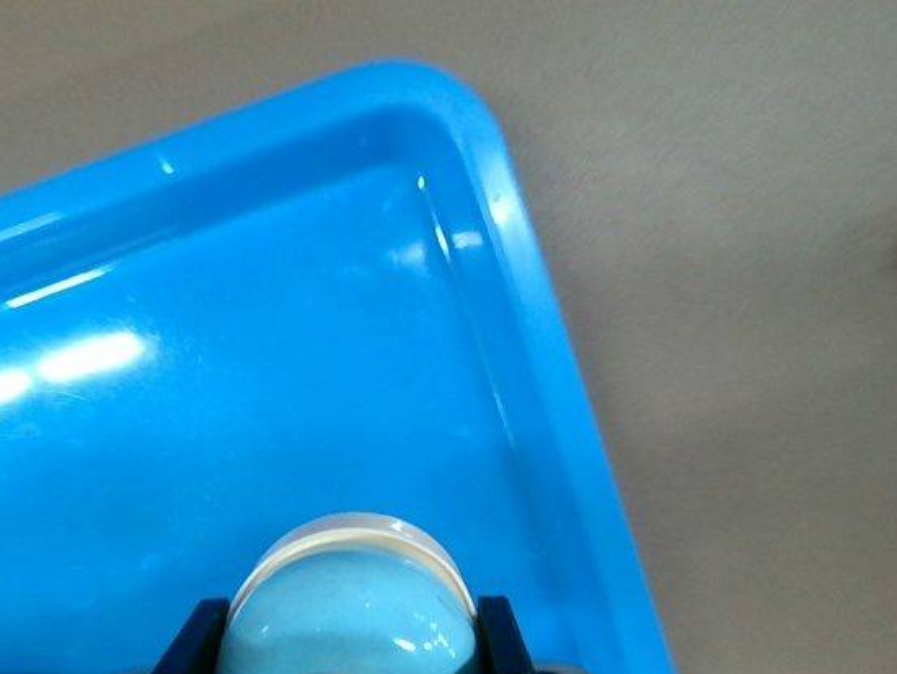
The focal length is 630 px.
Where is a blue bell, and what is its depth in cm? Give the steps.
Position in the image: (349, 651)
Edge pixels: (220, 647), (478, 647)
Apparent size = 478 − 220 = 258 px
Real size ≈ 5.3 cm
Depth = focal length × real size / apparent size = 630 × 5.3 / 258 = 12.9 cm
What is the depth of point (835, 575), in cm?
24.1
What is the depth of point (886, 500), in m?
0.238
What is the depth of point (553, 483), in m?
0.214
